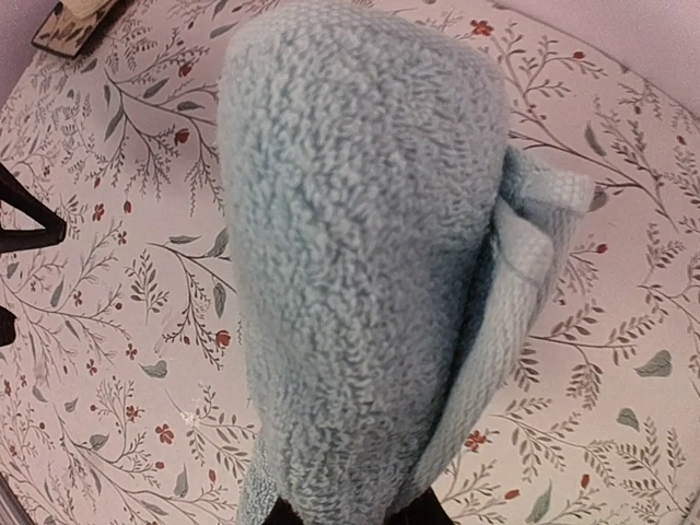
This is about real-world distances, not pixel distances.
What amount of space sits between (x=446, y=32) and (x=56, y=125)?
0.424 meters

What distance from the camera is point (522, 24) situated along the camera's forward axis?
23.3cm

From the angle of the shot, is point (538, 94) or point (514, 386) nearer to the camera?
point (514, 386)

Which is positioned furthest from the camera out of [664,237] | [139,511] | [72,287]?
[72,287]

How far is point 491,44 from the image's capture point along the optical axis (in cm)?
23.5

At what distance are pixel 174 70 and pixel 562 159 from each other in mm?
331

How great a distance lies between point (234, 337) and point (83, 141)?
0.270 m

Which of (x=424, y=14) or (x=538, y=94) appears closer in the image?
(x=538, y=94)

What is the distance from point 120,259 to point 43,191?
170 millimetres

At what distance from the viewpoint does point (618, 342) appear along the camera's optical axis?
0.618 feet

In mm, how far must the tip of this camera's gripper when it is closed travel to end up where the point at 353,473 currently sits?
36

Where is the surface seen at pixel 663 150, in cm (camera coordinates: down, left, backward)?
(-8.0, -22.7, -19.8)

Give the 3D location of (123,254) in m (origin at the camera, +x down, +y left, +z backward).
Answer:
(-0.005, 0.187, -0.265)

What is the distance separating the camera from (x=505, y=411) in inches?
7.73

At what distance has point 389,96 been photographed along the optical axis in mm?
52

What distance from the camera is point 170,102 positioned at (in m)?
0.282

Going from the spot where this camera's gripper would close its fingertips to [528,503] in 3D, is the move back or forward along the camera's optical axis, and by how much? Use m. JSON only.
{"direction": "forward", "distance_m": 0.089}

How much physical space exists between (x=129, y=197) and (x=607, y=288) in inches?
14.25

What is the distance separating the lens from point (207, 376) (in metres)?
0.235

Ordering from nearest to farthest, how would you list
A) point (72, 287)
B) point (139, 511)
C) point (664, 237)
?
point (664, 237), point (139, 511), point (72, 287)

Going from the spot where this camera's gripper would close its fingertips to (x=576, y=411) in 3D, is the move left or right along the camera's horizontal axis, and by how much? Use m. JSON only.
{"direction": "right", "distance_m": 0.136}

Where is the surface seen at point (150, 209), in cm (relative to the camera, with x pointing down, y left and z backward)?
(-4.0, 16.0, -26.6)

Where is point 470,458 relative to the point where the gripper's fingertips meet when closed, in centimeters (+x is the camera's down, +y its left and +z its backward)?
(6.7, -7.0, -10.2)

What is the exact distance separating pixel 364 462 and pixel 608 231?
221 mm

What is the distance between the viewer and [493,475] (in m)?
0.191

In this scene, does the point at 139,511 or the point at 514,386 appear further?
the point at 139,511

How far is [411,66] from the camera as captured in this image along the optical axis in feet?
0.174
